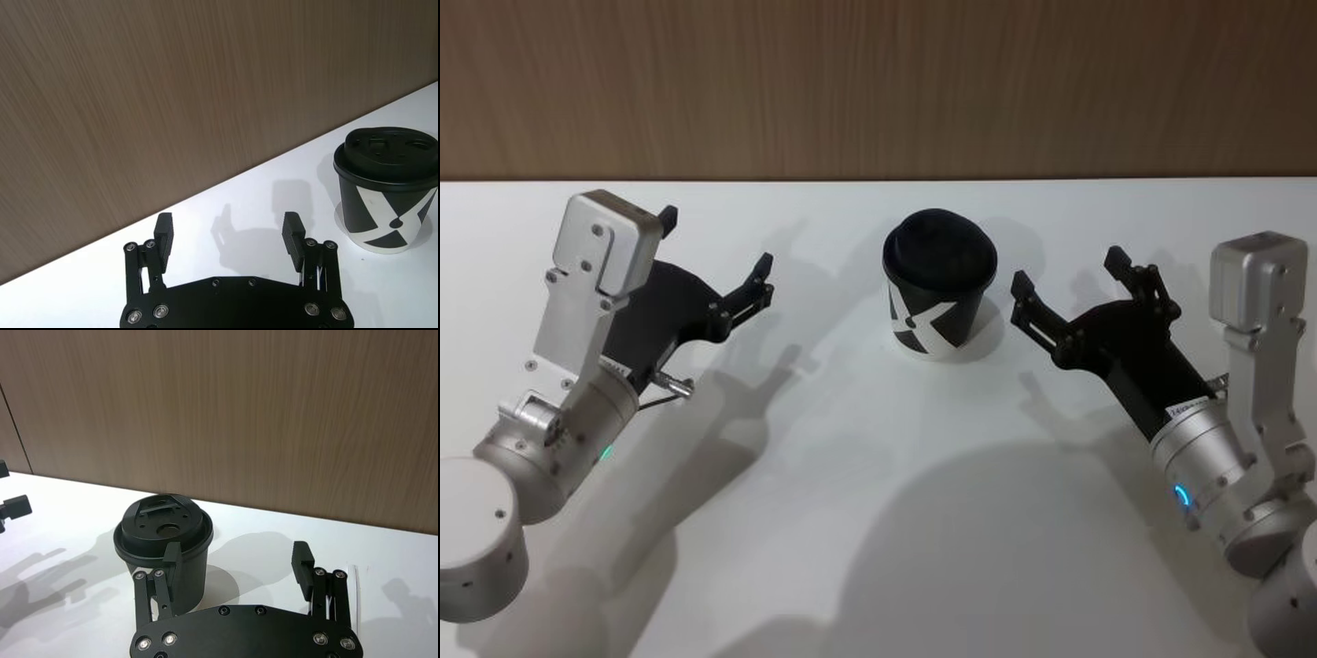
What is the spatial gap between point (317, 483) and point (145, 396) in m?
0.300

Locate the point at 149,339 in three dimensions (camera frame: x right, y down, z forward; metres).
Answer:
(-0.101, -0.220, 0.380)

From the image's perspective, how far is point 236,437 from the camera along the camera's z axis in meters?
0.410

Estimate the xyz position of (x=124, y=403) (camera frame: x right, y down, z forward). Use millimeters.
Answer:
(-159, -149, 443)

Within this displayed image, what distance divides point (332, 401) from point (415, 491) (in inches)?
6.75

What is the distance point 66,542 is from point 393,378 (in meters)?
0.474

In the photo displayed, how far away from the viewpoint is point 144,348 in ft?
1.273

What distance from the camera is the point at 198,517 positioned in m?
0.243

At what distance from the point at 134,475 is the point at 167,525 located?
0.305 meters

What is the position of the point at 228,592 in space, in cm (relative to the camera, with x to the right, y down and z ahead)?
(0.9, 11.3, 30.5)

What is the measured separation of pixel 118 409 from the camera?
450 millimetres

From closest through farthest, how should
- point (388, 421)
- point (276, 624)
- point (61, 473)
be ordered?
point (276, 624)
point (388, 421)
point (61, 473)

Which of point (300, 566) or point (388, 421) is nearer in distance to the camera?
point (300, 566)

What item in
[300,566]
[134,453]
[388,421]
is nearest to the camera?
[300,566]

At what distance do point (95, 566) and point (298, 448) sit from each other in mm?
317

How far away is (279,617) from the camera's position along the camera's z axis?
4.51 inches

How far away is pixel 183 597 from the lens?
0.238m

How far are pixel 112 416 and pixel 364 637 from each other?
1.544ft

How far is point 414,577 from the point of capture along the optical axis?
323mm

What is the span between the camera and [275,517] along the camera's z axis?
1.420 feet

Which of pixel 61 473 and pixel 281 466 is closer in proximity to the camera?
pixel 281 466

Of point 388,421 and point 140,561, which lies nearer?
point 140,561

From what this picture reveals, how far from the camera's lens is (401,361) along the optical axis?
0.993 ft
